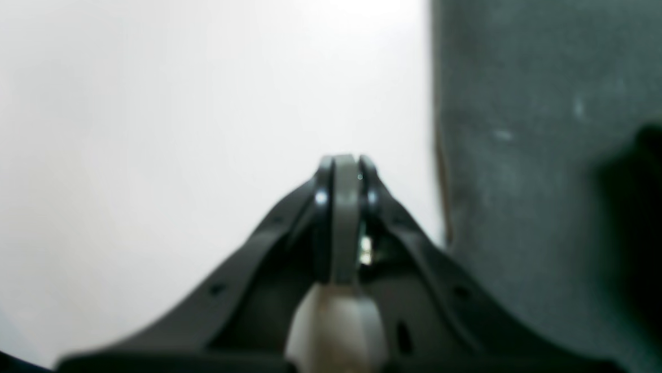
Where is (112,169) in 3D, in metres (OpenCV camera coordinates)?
(-0.089, -0.007, 0.127)

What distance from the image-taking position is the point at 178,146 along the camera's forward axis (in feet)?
0.389

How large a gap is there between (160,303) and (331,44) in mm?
132

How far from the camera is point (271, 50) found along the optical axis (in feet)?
0.340

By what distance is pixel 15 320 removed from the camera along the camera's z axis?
0.527 feet

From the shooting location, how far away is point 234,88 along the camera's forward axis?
0.109m

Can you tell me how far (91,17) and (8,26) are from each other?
1.55 inches

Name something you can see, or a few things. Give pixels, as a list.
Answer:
- shirt (526, 156)

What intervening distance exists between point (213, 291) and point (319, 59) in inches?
3.00

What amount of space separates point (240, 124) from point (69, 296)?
0.126m

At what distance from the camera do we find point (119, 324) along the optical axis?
0.148 m

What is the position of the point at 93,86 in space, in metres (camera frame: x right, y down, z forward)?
(-0.091, -0.038, 0.119)

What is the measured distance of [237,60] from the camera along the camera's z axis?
10.6cm

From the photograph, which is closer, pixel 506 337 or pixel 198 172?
pixel 506 337

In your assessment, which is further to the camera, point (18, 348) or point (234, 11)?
point (18, 348)

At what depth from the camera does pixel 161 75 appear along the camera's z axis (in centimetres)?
11.3

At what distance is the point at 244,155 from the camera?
11.4 centimetres

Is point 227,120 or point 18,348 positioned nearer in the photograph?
point 227,120
